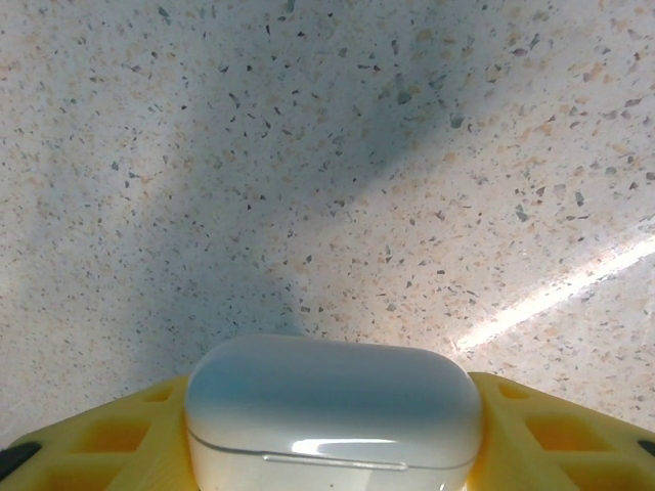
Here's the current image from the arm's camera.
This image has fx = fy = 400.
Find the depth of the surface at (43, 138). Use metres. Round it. about 0.18 metres
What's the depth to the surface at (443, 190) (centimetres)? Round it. about 13 centimetres
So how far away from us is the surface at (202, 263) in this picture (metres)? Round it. about 0.19 metres
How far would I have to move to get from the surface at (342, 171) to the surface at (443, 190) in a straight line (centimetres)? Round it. about 4 centimetres
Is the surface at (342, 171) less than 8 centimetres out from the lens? no
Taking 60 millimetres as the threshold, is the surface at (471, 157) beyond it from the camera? yes
